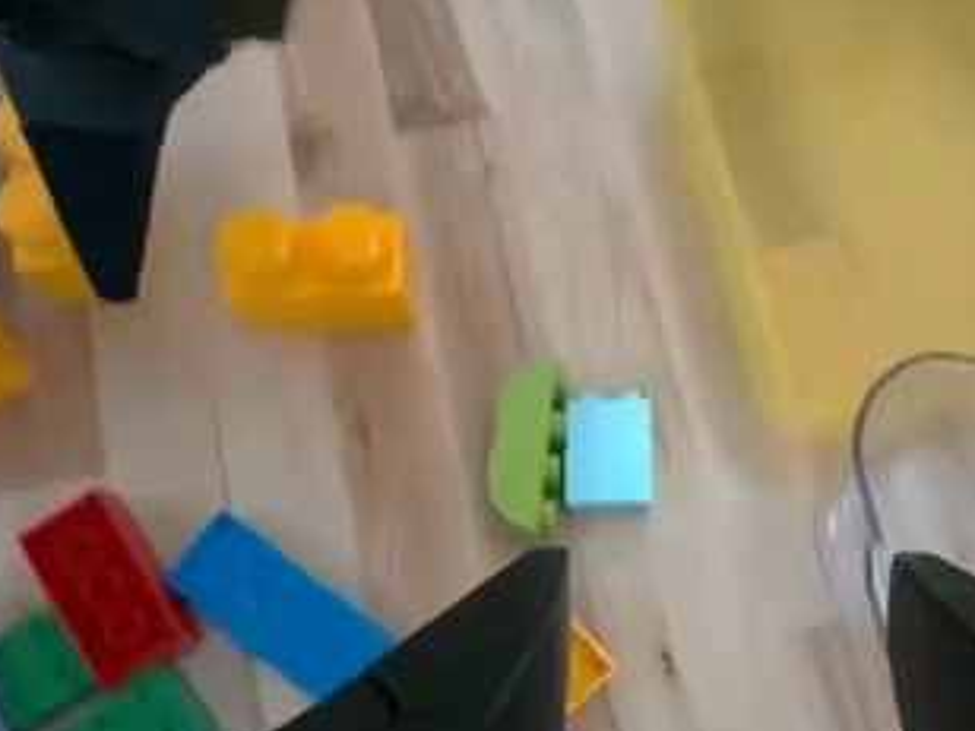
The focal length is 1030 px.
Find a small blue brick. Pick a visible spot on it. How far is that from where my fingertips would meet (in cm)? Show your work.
Where the fingertips would meet: pixel (737, 589), depth ≈ 10.9 cm
Small blue brick: pixel (245, 587), depth ≈ 36.5 cm
Ahead = object depth - fingertip depth = 36.5 - 10.9 = 25.6 cm
Right of the fingertips ≈ -15.0 cm
Down from the fingertips ≈ 4.3 cm
Distance = √(ahead² + right² + down²) = √(25.6² + (-15.0)² + 4.3²) = 30.0 cm
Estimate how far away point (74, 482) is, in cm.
38.4
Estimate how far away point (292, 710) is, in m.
0.366
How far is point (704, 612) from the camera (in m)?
0.382
